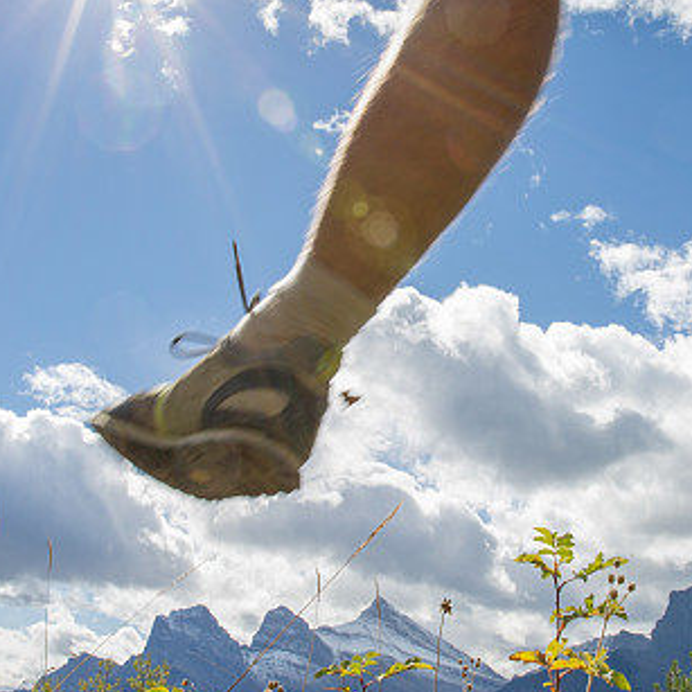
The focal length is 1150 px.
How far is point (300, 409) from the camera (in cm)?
107.8
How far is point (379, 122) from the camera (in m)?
0.95
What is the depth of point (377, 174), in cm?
95.5
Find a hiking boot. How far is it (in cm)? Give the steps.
Pixel: (228, 420)
Edge pixels: (120, 454), (327, 388)
Apparent size = √((327 - 120)² + (454 - 388)²) = 217 px
Real size ≈ 20.0 cm
Distance = focal length × real size / apparent size = 1150 × 20.0 / 217 = 106.0 cm
